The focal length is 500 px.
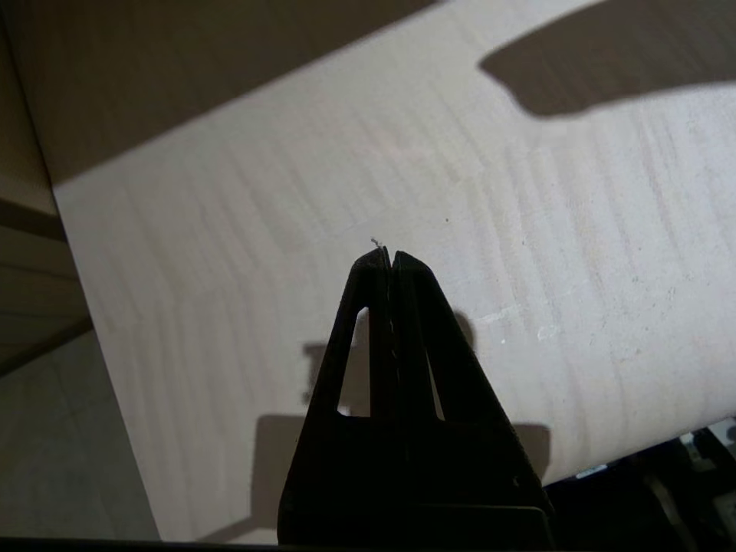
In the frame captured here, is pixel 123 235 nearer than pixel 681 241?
No

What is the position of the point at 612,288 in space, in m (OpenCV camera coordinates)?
(0.096, 0.005, 0.198)

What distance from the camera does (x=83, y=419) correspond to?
1000mm

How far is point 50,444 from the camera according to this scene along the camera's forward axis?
1005mm

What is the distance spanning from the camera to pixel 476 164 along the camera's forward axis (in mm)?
210

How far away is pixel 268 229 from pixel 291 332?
0.151 ft

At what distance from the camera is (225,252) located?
0.218 m

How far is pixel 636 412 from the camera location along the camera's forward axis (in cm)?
19.7

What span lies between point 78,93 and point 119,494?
970mm

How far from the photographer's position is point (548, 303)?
20.1 cm

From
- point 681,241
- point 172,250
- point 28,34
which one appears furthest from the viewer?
point 28,34

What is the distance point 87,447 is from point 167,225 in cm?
98.8

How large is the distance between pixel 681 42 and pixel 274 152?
0.565 feet

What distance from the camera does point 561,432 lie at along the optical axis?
0.198 meters

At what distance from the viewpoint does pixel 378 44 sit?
8.69 inches

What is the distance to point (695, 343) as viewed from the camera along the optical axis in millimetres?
194

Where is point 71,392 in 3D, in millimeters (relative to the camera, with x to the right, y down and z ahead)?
(-626, 247, 1015)

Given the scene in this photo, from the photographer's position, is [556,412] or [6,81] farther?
[6,81]

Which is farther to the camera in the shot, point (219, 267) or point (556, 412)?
point (219, 267)

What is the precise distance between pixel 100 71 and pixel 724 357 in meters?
0.300

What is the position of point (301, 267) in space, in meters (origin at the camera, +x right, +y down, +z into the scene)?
(-0.029, -0.003, 0.214)

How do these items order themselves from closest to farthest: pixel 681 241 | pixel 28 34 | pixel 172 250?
pixel 681 241
pixel 172 250
pixel 28 34

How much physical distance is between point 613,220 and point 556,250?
0.082ft
